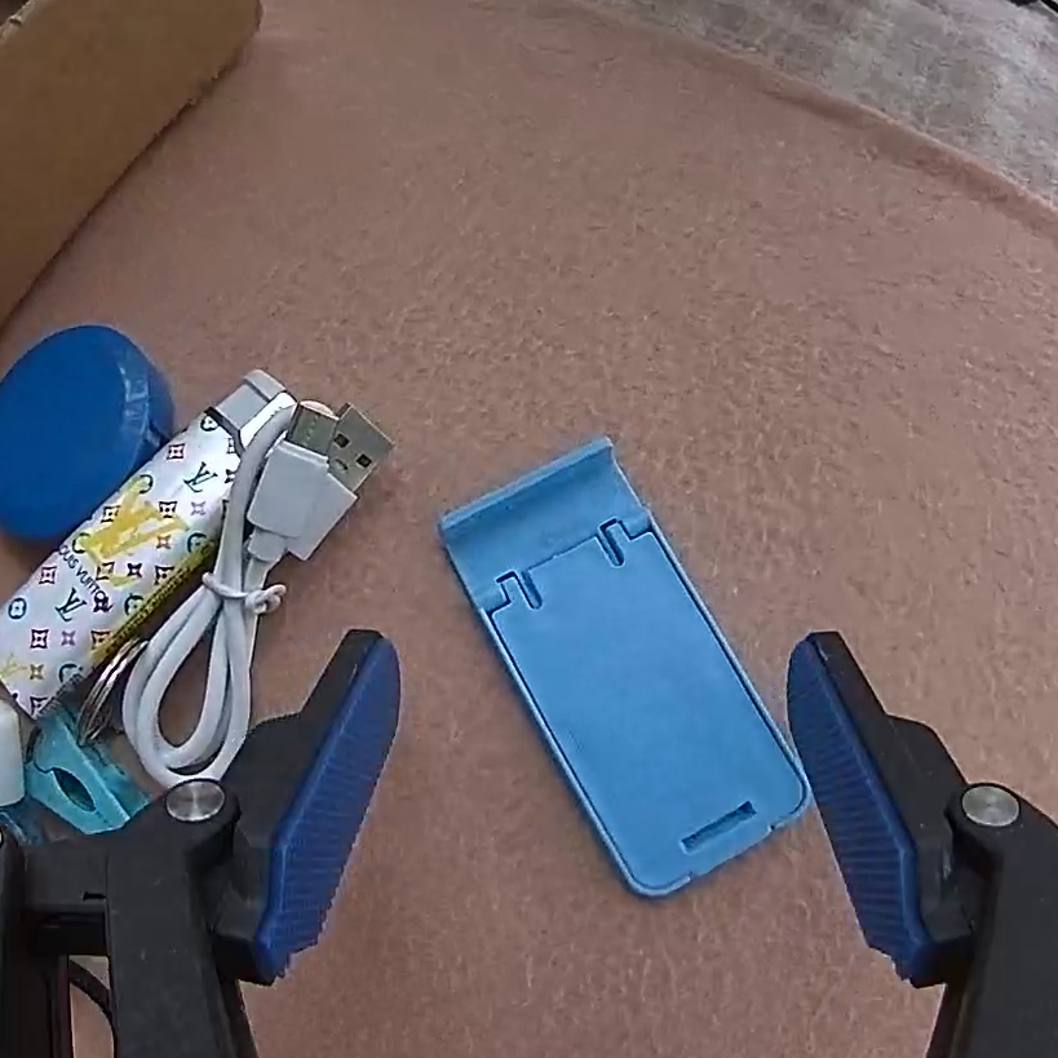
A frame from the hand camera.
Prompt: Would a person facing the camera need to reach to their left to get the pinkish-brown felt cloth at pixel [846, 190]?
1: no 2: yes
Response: 2

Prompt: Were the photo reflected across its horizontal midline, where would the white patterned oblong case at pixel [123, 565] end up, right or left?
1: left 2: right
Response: 1

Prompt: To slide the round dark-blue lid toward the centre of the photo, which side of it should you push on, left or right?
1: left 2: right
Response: 1

